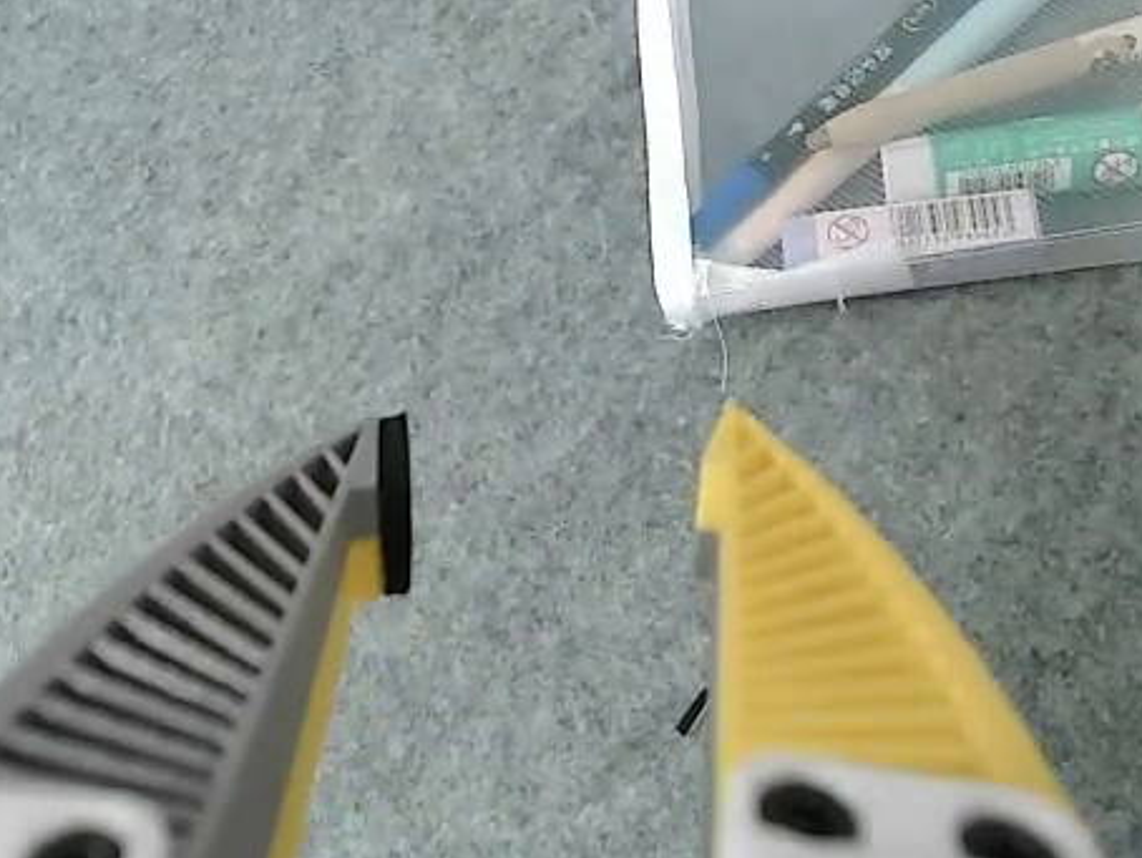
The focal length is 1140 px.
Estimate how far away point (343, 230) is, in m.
0.371
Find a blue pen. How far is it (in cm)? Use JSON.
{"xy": [924, 26], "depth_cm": 31.5}
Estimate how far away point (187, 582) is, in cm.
10.0
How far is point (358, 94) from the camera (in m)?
0.384
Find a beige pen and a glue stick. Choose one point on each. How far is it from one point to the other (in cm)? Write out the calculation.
Beige pen: pixel (1072, 66), depth ≈ 29.7 cm
Glue stick: pixel (1085, 147), depth ≈ 28.3 cm
Difference across the image ≈ 2.3 cm
Depth difference = 29.7 − 28.3 = 1.4 cm
Straight-line distance = √(difference across the image² + depth difference²) = √(2.3² + 1.4²) = 2.7 cm
